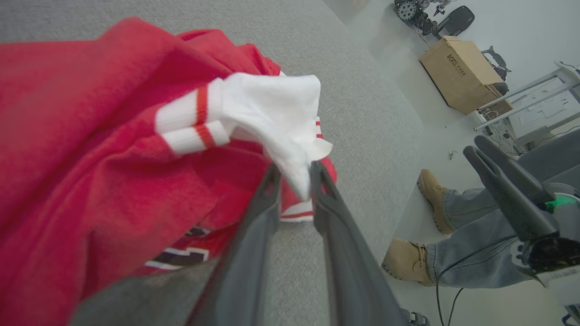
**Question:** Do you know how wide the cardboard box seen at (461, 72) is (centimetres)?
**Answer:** 67.6 cm

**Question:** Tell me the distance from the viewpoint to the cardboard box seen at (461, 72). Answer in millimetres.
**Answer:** 1732 mm.

